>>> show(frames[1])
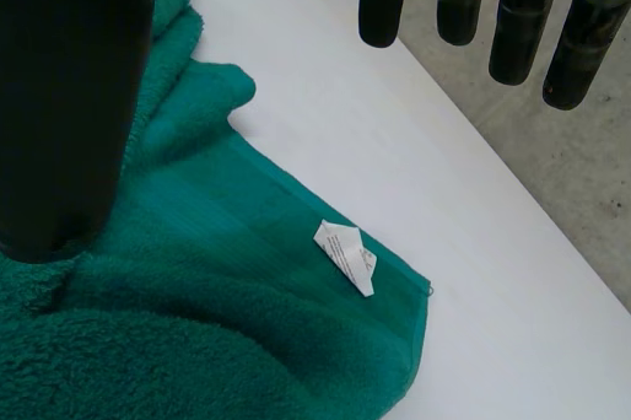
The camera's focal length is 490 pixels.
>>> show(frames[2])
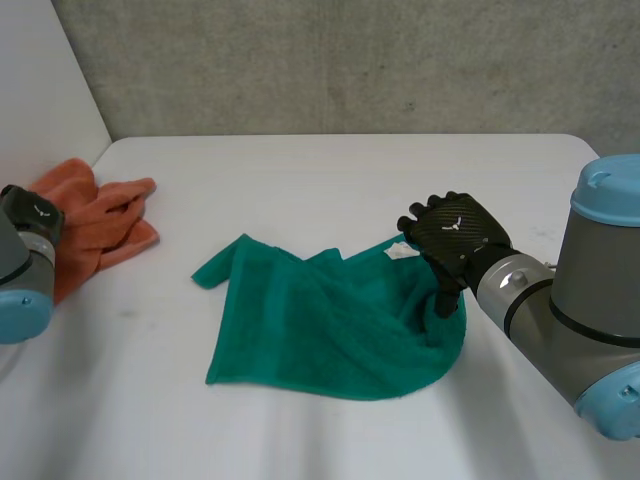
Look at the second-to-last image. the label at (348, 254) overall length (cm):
5
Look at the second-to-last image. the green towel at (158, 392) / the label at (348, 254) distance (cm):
17
